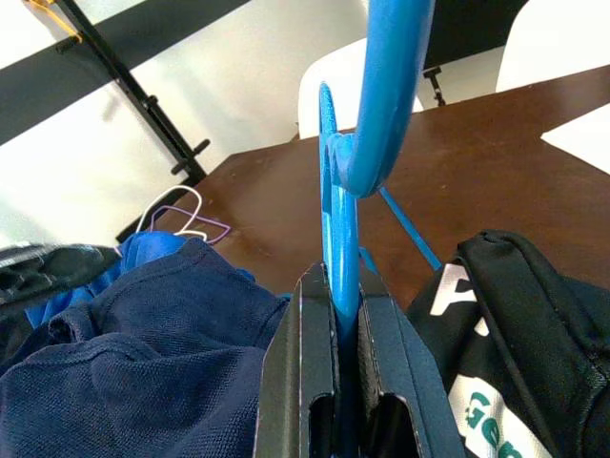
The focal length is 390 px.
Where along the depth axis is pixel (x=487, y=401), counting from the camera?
It's roughly 188 millimeters from the lens.

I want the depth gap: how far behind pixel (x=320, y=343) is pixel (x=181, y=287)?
About 135 millimeters.

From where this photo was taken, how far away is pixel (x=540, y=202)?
It's roughly 290 millimeters from the lens.

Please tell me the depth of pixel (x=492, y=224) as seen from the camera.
The depth is 297 millimeters.

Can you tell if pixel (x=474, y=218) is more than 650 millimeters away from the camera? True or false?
false

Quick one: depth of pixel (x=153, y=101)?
Close to 1238 millimeters.

